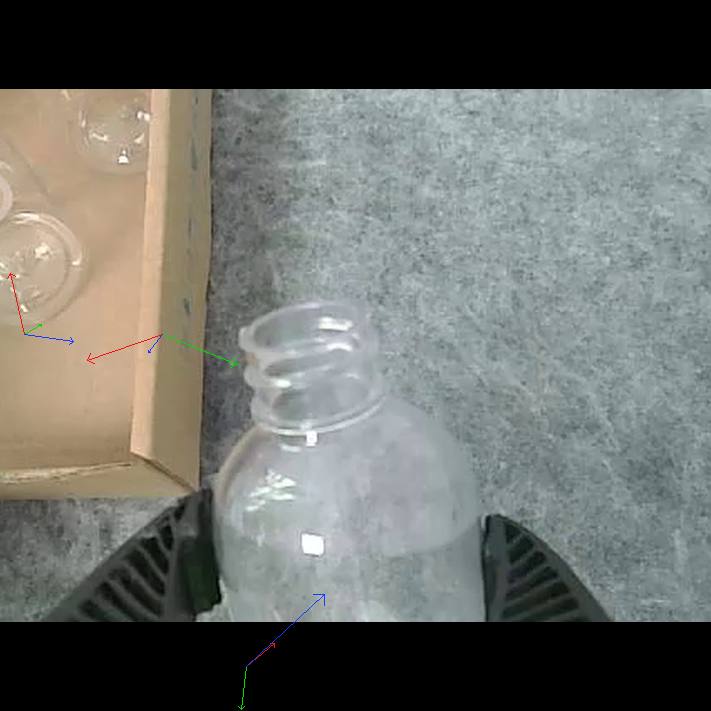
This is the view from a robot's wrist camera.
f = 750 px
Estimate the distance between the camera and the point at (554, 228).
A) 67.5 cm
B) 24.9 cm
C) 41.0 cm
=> B
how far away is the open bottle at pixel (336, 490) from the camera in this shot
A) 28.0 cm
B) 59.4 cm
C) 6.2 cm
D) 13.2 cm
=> D
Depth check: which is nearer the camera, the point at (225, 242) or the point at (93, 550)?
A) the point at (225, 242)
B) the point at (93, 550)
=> B
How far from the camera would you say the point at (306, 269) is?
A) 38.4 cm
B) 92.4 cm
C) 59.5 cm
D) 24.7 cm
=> D
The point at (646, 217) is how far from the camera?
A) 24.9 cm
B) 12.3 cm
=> A
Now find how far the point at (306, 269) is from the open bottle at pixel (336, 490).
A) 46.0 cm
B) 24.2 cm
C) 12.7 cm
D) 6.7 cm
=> C
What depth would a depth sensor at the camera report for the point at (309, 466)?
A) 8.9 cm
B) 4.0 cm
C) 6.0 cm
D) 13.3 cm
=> D
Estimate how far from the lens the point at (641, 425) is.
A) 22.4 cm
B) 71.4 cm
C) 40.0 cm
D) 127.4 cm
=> A
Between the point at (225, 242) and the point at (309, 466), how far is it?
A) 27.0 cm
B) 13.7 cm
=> B
